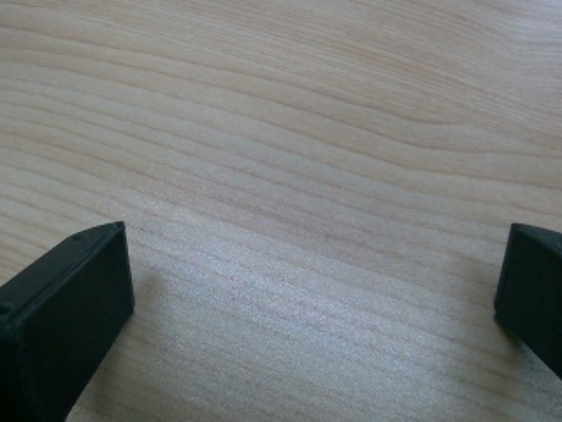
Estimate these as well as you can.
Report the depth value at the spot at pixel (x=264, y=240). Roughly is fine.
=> 0.11 meters
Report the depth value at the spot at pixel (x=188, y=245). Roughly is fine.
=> 0.11 meters
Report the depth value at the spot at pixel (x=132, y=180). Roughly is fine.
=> 0.12 meters
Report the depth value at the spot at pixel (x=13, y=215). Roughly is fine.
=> 0.11 meters
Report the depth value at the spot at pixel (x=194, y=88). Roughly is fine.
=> 0.13 meters
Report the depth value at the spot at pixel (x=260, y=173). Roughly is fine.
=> 0.12 meters
